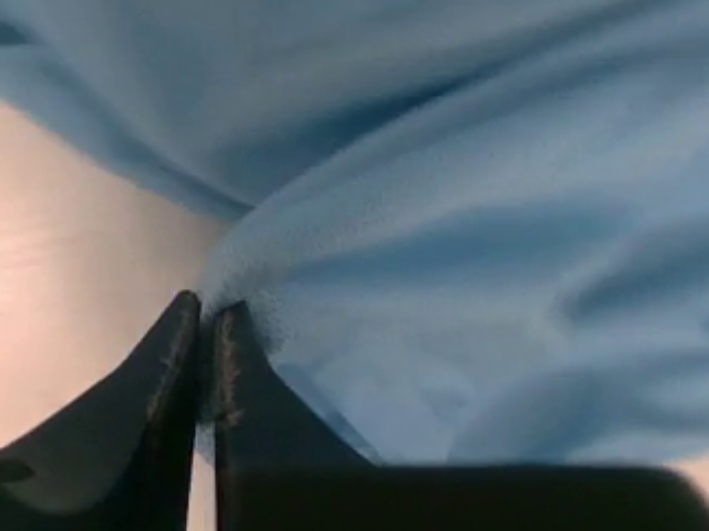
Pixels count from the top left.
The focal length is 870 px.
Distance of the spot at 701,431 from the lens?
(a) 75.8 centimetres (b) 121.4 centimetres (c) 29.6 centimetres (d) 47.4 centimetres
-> (c) 29.6 centimetres
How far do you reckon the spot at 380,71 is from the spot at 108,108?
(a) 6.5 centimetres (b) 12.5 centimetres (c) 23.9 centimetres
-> (a) 6.5 centimetres
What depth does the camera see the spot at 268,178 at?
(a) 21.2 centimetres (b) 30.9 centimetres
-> (a) 21.2 centimetres
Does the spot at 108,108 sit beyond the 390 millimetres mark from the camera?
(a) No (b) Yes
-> (a) No
